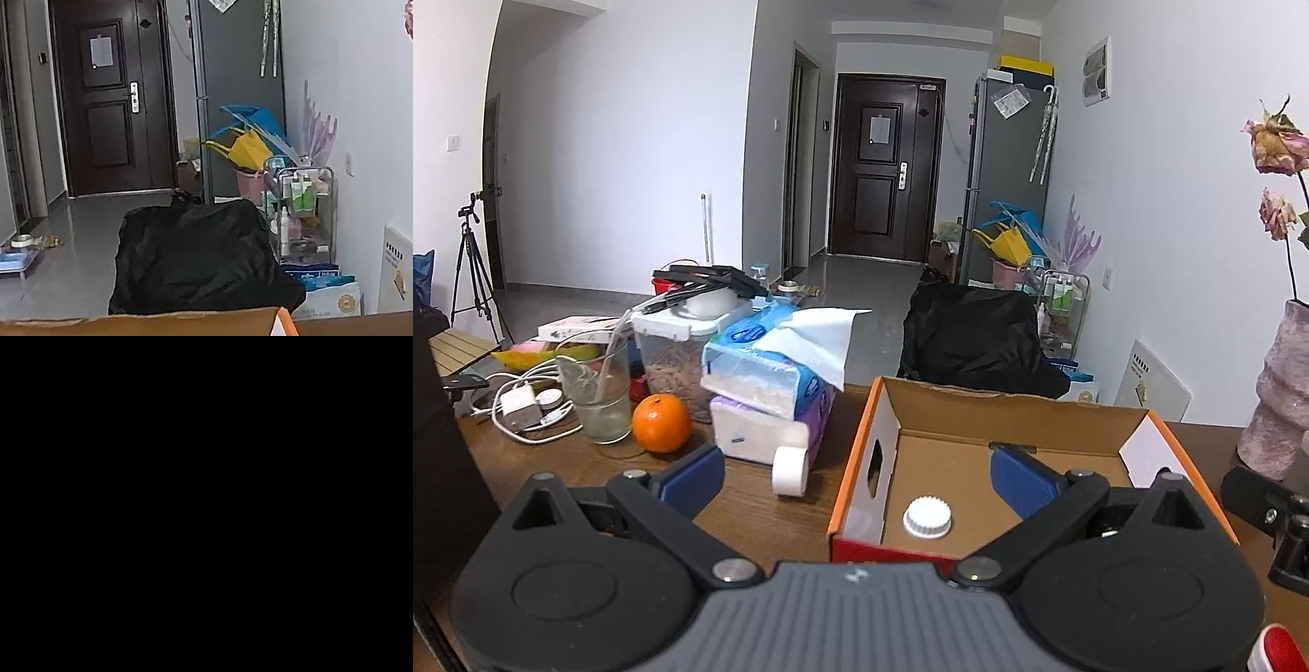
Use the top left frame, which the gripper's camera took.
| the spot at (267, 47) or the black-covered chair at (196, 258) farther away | the spot at (267, 47) |
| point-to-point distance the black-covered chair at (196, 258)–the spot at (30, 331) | 1.1 meters |
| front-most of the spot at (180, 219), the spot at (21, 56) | the spot at (180, 219) |
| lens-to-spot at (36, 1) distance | 4.2 meters |
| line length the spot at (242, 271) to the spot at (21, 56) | 3.2 meters |
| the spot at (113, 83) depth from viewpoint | 4.6 meters |
